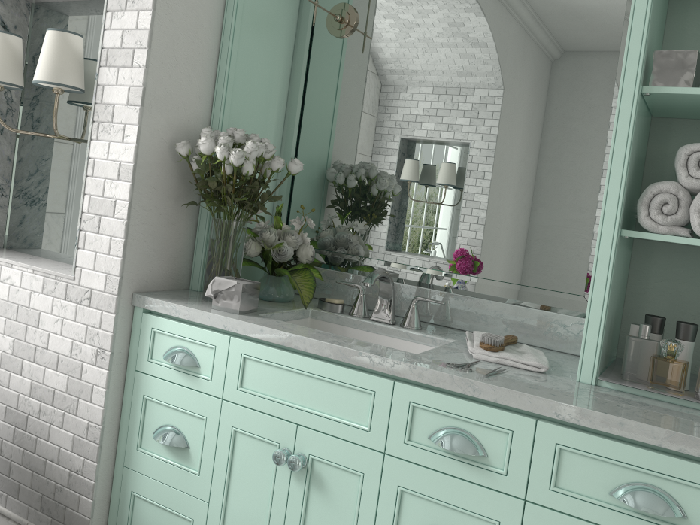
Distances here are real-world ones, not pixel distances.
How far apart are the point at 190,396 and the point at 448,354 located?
886mm

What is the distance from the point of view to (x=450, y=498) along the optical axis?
1.85 metres

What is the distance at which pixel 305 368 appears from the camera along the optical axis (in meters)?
2.06

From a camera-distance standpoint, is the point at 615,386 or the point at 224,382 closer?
the point at 615,386

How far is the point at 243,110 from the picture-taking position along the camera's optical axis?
268 centimetres

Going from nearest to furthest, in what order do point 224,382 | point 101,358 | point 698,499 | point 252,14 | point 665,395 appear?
point 698,499
point 665,395
point 224,382
point 101,358
point 252,14

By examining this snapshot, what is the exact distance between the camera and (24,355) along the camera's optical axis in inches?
102

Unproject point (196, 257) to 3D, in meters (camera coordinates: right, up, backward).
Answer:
(-0.61, 0.02, -2.64)

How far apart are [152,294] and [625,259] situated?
5.36 ft

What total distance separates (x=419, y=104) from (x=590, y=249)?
86 cm

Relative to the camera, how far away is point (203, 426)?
7.44ft

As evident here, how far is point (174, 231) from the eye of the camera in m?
2.54

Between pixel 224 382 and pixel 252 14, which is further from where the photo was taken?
pixel 252 14

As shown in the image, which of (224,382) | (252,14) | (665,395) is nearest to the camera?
(665,395)

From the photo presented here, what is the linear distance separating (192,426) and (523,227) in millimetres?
1366

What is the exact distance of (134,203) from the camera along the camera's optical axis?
234 centimetres

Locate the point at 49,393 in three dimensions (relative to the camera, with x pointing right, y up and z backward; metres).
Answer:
(-1.13, -0.49, -2.52)

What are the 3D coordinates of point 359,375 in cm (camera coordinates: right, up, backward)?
(3, -33, -197)

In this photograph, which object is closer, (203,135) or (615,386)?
(615,386)

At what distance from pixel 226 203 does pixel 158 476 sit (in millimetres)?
981

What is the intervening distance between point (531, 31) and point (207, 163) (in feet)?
4.22

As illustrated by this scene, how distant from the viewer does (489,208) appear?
2514mm

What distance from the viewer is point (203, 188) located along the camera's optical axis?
241 centimetres
